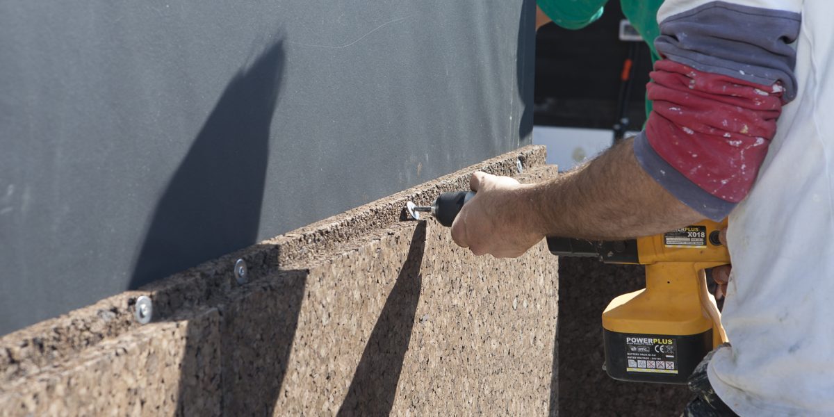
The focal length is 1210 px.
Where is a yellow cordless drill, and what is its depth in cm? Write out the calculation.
Pixel: (649, 311)
Opposite edges: (409, 203), (726, 338)
Apparent size = sqrt((726 - 409)^2 + (338 - 203)^2) = 345 px
Physical size: about 31.0 cm
Distance from the camera = focal length * physical size / apparent size = 1210 * 31.0 / 345 = 108.7 cm
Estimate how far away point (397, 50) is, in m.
1.117
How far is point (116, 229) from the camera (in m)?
0.768
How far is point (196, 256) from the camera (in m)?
0.844
